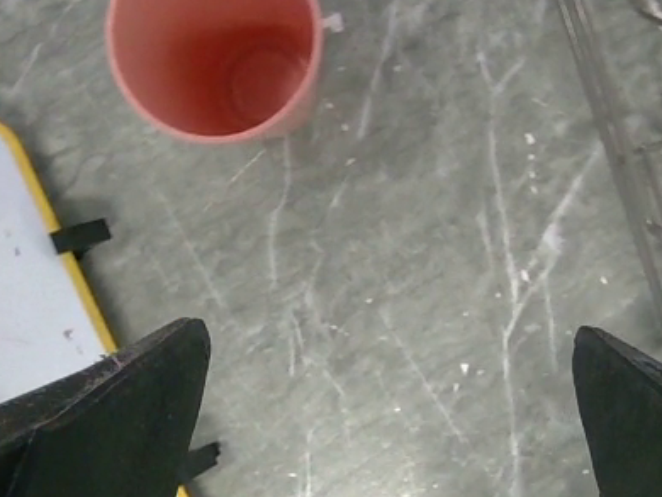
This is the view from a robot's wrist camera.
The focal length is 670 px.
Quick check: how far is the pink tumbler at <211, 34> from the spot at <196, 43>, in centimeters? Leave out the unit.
1.3
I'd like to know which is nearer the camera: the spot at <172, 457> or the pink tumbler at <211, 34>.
spot at <172, 457>
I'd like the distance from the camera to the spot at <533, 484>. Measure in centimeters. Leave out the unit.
40.5
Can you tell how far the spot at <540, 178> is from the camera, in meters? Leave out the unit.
0.392
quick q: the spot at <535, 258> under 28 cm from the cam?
no
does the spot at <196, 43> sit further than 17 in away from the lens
no
